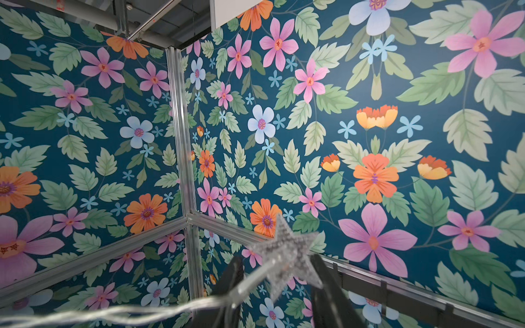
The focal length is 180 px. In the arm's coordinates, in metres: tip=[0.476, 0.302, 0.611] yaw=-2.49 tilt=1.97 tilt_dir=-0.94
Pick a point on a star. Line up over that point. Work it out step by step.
Star: pixel (290, 245)
Going straight down, the gripper lands at: (272, 264)
Offset right in the image ~ 0.010 m
Offset up in the image ~ -0.006 m (measured in the arm's xy plane; from this camera angle, the point appears above the landing spot)
Image right, in the arm's axes = (cos(yaw), sin(yaw)) = (cos(-2.49), sin(-2.49)) = (-0.795, -0.606)
Image up, in the arm's axes = (-sin(yaw), cos(yaw)) = (0.606, -0.795)
Move = offset right * image right + offset up * image up = 0.010 * (-0.795, -0.606) + (-0.006) * (0.606, -0.795) = (-0.012, -0.001) m
Goal = tip + move = (0.476, 0.302) + (-0.012, -0.001) = (0.464, 0.301) m
Length of the move = sqrt((-0.012)**2 + (-0.001)**2) = 0.012 m
Lined up before the move (within 0.02 m)? 0.012 < 0.02, so yes
